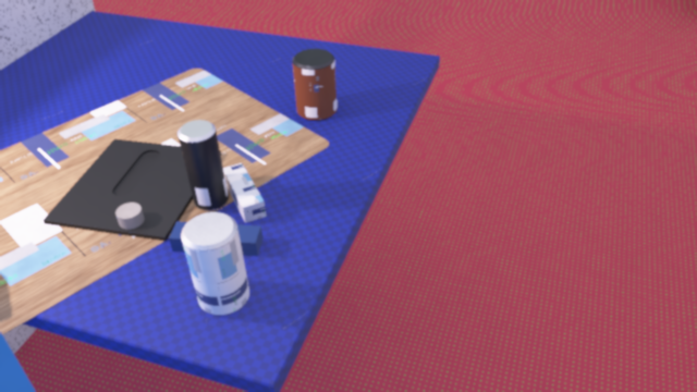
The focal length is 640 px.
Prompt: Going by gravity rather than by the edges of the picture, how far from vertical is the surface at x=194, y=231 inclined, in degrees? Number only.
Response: 90

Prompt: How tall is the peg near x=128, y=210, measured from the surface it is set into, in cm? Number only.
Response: 2.0

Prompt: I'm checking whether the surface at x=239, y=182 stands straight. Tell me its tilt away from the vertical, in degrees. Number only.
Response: 90

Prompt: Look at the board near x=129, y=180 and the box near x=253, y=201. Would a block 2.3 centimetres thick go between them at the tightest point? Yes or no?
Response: yes

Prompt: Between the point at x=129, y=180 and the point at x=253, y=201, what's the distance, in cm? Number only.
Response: 23.5

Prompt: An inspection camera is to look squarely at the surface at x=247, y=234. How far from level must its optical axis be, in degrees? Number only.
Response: 90

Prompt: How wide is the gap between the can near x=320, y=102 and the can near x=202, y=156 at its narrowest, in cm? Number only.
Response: 23.4

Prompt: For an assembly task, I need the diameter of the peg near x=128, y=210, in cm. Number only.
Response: 3.6

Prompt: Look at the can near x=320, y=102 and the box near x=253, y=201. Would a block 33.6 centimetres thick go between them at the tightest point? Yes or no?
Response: no

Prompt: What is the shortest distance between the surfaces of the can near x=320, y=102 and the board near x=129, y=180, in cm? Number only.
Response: 16.7

